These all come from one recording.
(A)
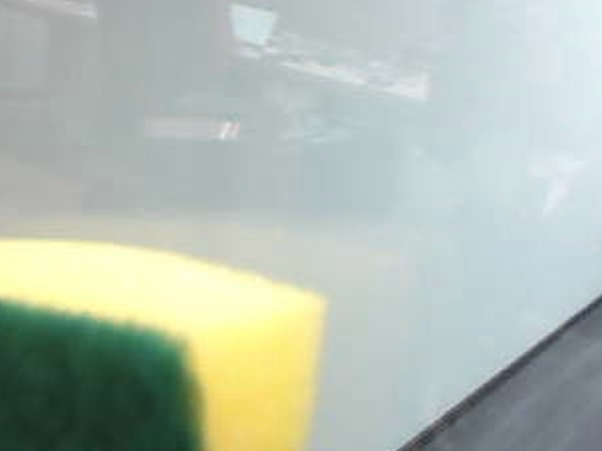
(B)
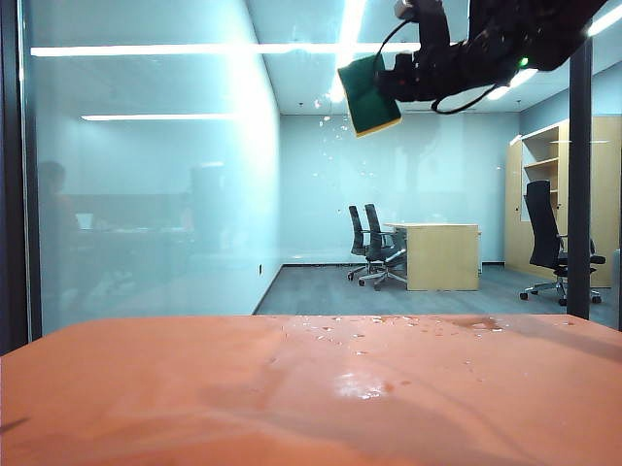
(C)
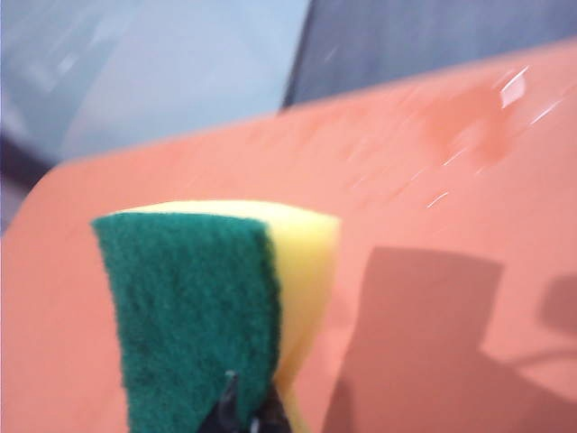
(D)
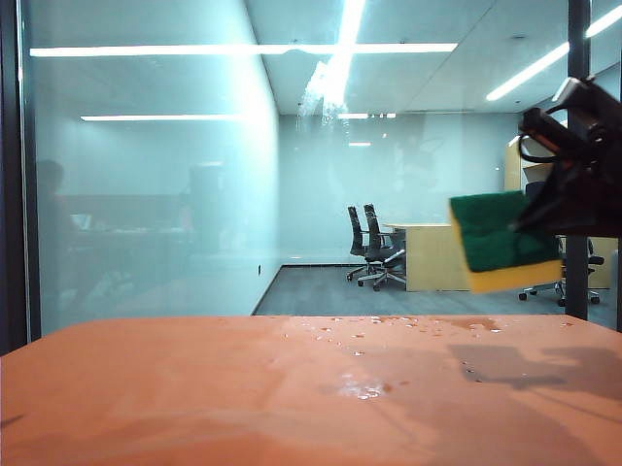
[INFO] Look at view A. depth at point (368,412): 1.87 m
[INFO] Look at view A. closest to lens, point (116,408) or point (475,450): point (116,408)
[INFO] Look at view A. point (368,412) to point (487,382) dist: 0.88 m
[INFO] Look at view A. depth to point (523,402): 2.71 m
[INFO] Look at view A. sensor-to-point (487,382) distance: 2.65 m
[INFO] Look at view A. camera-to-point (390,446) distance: 2.08 m
